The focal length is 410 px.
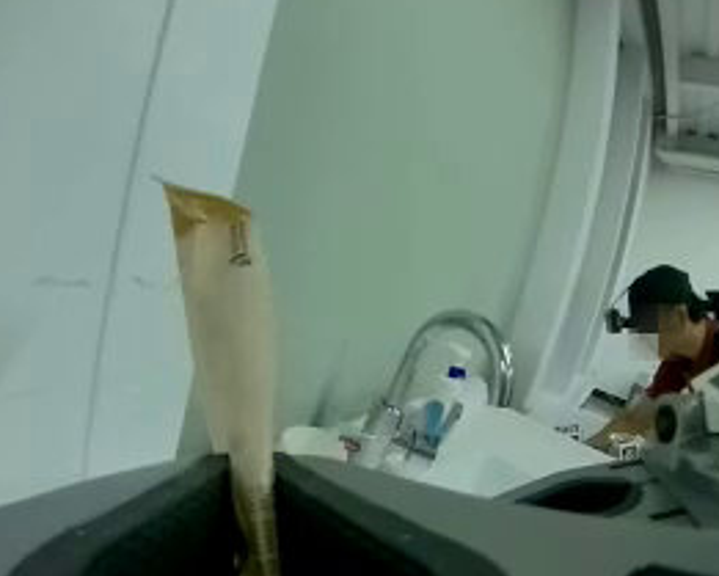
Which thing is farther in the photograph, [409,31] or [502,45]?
[502,45]

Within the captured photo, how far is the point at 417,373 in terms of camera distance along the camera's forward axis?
0.508 metres

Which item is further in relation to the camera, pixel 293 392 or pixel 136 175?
pixel 293 392

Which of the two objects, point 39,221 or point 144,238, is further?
point 144,238

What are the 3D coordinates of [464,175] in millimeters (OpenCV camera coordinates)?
(252, -262, 981)

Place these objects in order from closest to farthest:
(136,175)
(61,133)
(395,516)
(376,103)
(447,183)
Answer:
1. (395,516)
2. (61,133)
3. (136,175)
4. (376,103)
5. (447,183)

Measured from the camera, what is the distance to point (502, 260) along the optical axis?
4.430 feet

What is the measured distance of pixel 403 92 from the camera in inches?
28.19

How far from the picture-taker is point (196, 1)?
0.254 meters

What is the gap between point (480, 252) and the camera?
46.44 inches

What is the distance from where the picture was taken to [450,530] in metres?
0.077

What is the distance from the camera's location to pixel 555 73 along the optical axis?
1415mm

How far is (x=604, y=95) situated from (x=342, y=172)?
1.461 m

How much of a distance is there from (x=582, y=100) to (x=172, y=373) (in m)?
1.813

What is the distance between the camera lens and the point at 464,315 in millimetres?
464

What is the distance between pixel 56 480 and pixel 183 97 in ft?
1.091

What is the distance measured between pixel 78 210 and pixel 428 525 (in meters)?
0.274

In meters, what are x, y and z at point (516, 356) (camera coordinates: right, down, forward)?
(0.627, 0.271, 1.673)

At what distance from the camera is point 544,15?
1234 millimetres

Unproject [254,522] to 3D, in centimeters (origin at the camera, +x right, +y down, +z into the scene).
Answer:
(-2.4, 6.0, 9.6)

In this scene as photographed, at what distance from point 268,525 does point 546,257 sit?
1705 millimetres

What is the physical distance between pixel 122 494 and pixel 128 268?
0.242m

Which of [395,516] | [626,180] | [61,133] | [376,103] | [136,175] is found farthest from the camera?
[626,180]
